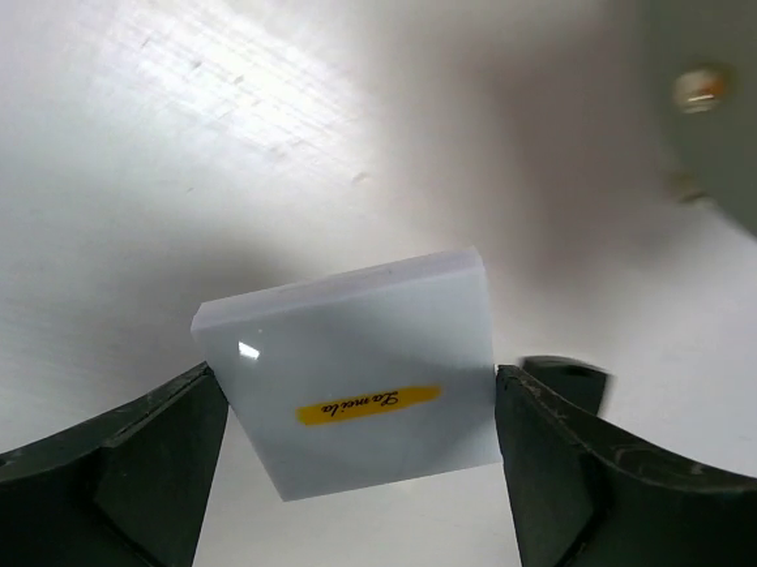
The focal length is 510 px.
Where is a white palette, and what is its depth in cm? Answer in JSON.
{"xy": [355, 377], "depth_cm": 14.1}
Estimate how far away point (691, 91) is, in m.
0.252
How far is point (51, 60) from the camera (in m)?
0.210
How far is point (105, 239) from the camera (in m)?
0.236
